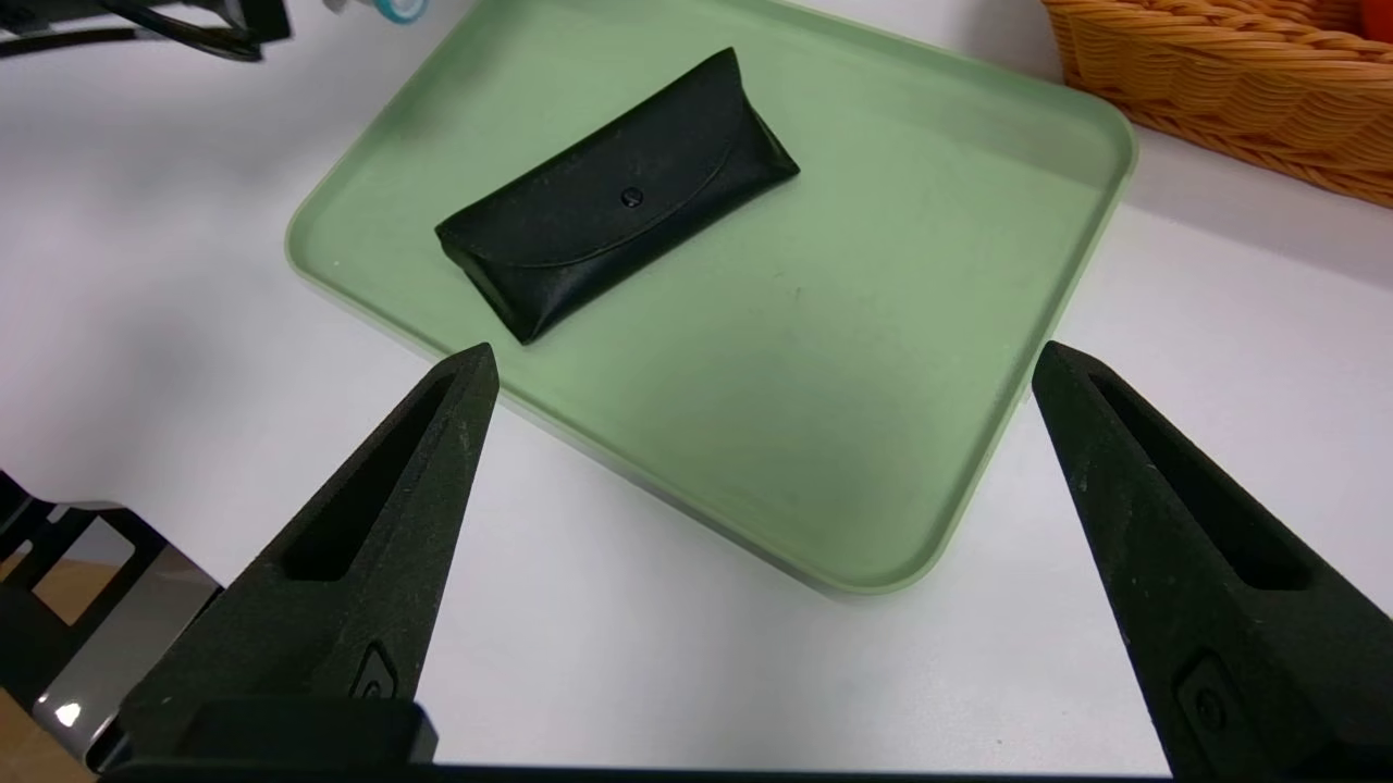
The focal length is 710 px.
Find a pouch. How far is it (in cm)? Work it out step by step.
Location: (621, 206)
Edge pixels: (476, 288), (758, 115)
Size in the image = √((758 − 476)² + (288 − 115)²) = 331 px
Physical size ≈ 16.3 cm
Distance = focal length × physical size / size in the image = 710 × 16.3 / 331 = 35.0 cm
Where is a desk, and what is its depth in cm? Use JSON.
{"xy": [163, 273], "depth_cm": 41.3}
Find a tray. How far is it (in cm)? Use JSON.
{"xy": [872, 382], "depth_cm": 31.6}
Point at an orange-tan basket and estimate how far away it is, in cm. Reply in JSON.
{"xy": [1229, 86], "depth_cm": 28.8}
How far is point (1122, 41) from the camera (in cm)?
28.8
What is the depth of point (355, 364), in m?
0.37
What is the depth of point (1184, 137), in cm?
33.6
